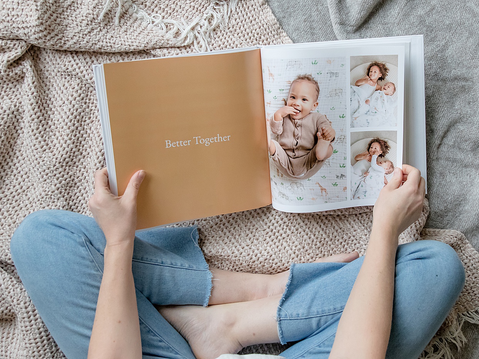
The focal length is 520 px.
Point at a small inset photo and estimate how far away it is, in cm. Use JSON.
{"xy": [373, 91], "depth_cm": 81.4}
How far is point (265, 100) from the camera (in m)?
0.829
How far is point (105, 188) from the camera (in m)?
0.778
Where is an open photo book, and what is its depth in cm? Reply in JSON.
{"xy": [262, 125], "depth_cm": 84.0}
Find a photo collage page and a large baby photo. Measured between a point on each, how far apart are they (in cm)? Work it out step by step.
Photo collage page: pixel (332, 125), depth: about 82.3 cm
Large baby photo: pixel (307, 129), depth: about 81.7 cm
Offset in the image plane: about 4.1 cm
Depth offset = 82.3 - 81.7 = 0.6 cm
Total distance = sqrt(offset in the image plane^2 + depth offset^2) = sqrt(4.1^2 + 0.6^2) = 4.1 cm
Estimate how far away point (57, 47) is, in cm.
85.6
